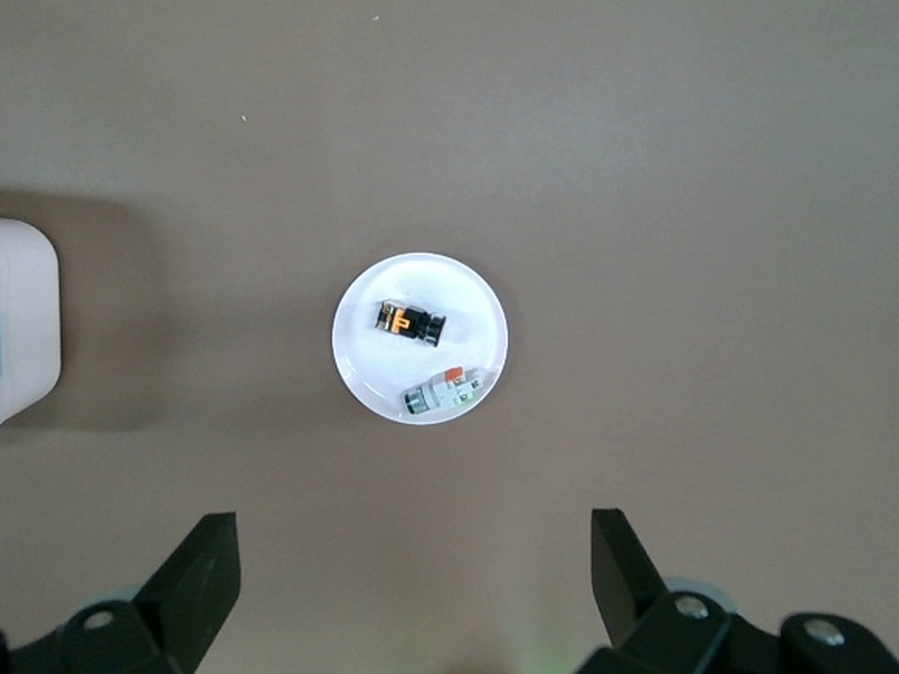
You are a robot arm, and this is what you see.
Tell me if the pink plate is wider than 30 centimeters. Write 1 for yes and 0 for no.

0

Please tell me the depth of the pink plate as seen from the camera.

65.0 centimeters

